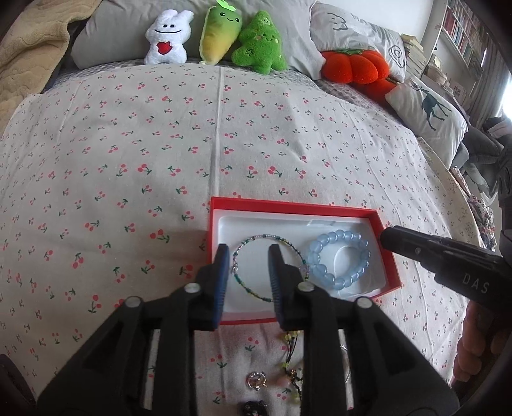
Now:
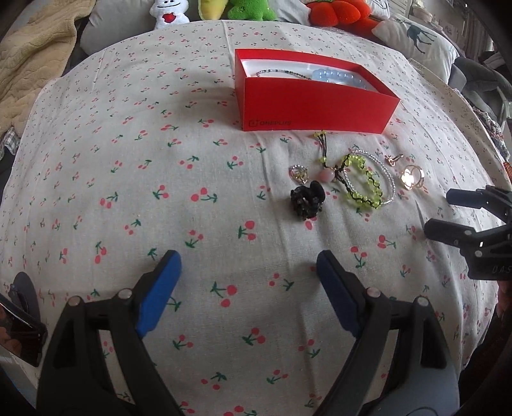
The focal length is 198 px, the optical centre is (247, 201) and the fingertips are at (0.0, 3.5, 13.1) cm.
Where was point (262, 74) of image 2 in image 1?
[243, 249]
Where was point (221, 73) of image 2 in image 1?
[194, 195]
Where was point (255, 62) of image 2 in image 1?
[237, 218]
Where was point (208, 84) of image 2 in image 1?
[173, 220]
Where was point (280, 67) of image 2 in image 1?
[270, 230]
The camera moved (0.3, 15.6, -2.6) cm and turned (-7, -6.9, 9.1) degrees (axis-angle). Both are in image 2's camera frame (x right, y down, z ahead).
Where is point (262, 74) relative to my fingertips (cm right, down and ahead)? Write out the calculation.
Match in image 1: (243, 249)
Lens distortion: too large to triangulate
Estimated depth ~ 17.7 cm
Right of the camera ~ 1.6 cm
Down from the camera ~ -13.4 cm
Offset = (right, down, depth) - fingertips = (1.6, -13.4, 17.7) - (0.0, 3.5, 13.1) = (1.6, -16.9, 4.6) cm
If I closed now, would that point be between the fingertips? no
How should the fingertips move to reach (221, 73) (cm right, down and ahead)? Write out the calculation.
Match in image 1: (194, 195)
Lens distortion: too large to triangulate
Estimated depth ~ 23.4 cm
Right of the camera ~ -3.6 cm
Down from the camera ~ -18.1 cm
Offset = (right, down, depth) - fingertips = (-3.6, -18.1, 23.4) - (0.0, 3.5, 13.1) = (-3.6, -21.6, 10.3) cm
If I closed now, would that point be between the fingertips? no
